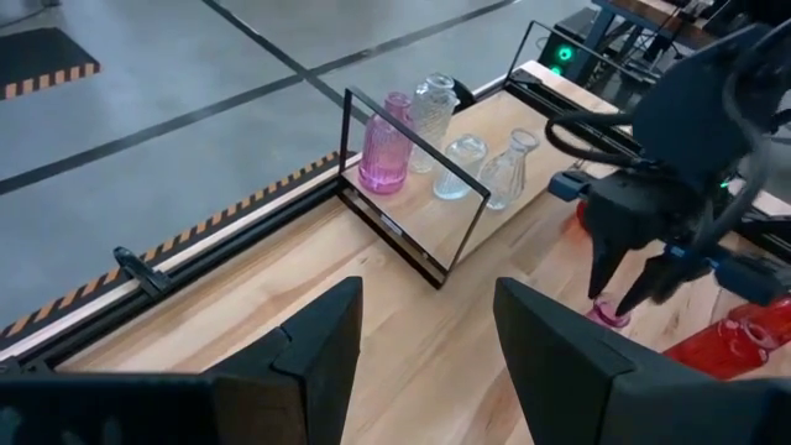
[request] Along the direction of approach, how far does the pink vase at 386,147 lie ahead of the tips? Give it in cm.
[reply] 38.8 centimeters
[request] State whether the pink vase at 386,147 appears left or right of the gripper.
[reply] Left
